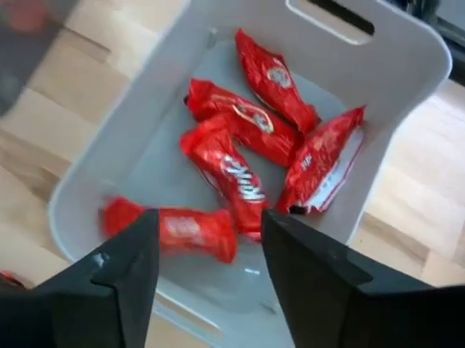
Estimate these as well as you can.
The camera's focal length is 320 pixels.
<question>Robot, how far are your fingertips from the red KitKat packet at 259,129 (mm)? Roughly is fine. Leave out the unit.</question>
<answer>117</answer>
<question>Please say distance from gripper finger tip until the red candy packet at 196,231. Use mm. Roughly is fine. Leave out the unit.</question>
<answer>78</answer>
<question>Which one, up or down in the camera frame, makes the tool point straight at the red candy wrapper at 266,72?</question>
<answer>up</answer>
<question>How much left-right adjustment before the fingers are lined up with the red candy wrapper at 266,72 (mm)? Roughly is fine. Leave out the unit. Positive means right.</question>
<answer>+43</answer>
<question>What vertical correction in the tool frame aligns the tool tip with the white bin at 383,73 (mm)? Roughly is fine. Leave out the unit. Use signs: + is down.</question>
<answer>-44</answer>
<question>In this picture, how far from the camera is the red candy wrapper at 266,72 (mm)? Roughly is fine. Leave out the unit.</question>
<answer>217</answer>
<question>Looking at the image, is the white bin situated on the gripper's left or right?</question>
<answer>right</answer>
<question>how much further does the gripper need to advance to be level with the white bin
Use mm. Roughly is fine. Leave out the unit.</question>
<answer>107</answer>
